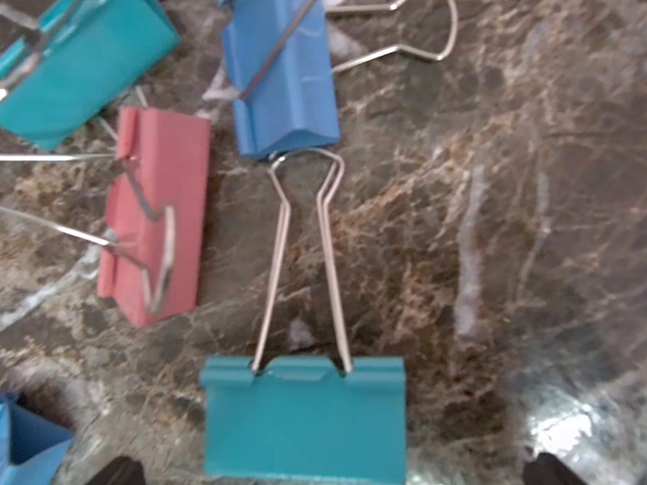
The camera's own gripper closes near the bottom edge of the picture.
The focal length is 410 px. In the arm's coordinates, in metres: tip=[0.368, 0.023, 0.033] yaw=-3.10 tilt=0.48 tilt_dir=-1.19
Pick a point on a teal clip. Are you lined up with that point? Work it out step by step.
Teal clip: pixel (306, 417)
Spot straight below the gripper: (332, 474)
Offset right in the picture ≈ -0.006 m
Offset up in the picture ≈ 0.012 m
Picture right, in the arm's axes = (cos(yaw), sin(yaw)) = (cos(-3.10), sin(-3.10)) = (-0.999, -0.042)
Picture up, in the arm's axes = (-sin(yaw), cos(yaw)) = (0.042, -0.999)
Move = offset right × picture right + offset up × picture up = -0.006 × (-0.999, -0.042) + 0.012 × (0.042, -0.999) = (0.006, -0.012) m
Goal = tip + move = (0.368, 0.023) + (0.006, -0.012) = (0.374, 0.011) m
Distance to move = √(0.006² + (-0.012)²) = 0.013 m
Lined up (within 0.02 m)? 0.013 < 0.02, so yes
